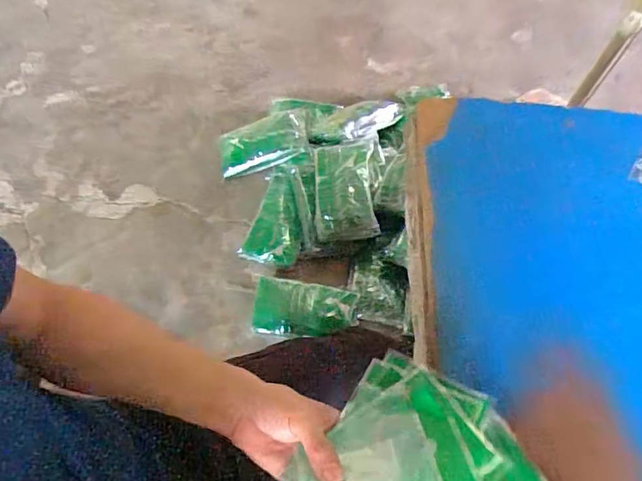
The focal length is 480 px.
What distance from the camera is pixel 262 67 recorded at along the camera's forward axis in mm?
1706

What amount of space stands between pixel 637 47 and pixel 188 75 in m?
1.812

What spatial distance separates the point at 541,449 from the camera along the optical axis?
1.466 ft

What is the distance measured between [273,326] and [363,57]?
1.112 metres

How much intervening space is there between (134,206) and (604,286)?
4.017 ft

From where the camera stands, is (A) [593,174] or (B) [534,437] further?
(A) [593,174]

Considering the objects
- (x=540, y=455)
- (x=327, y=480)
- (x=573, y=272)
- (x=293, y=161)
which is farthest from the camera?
(x=293, y=161)

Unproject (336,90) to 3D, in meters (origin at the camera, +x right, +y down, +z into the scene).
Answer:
(0.055, -0.552, 1.760)

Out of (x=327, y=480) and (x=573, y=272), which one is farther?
(x=573, y=272)

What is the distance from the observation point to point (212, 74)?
1658 mm

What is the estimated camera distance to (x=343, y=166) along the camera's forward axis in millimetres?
1256

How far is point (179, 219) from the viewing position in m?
1.367

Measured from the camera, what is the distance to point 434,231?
0.539 metres

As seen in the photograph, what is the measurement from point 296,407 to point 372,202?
861 millimetres

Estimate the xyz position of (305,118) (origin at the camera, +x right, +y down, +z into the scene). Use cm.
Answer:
(-4.8, -37.1, 144.8)

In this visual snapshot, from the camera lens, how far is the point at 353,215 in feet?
4.024

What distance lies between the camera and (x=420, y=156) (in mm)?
561

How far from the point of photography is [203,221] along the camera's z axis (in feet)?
4.453

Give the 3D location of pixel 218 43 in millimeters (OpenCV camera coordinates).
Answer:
(-359, -686, 1658)

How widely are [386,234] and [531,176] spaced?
672 mm

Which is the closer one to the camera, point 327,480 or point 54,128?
point 327,480

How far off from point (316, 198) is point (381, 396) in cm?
85.9

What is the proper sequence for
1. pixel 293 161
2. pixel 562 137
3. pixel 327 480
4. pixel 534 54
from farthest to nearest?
pixel 534 54 → pixel 293 161 → pixel 562 137 → pixel 327 480
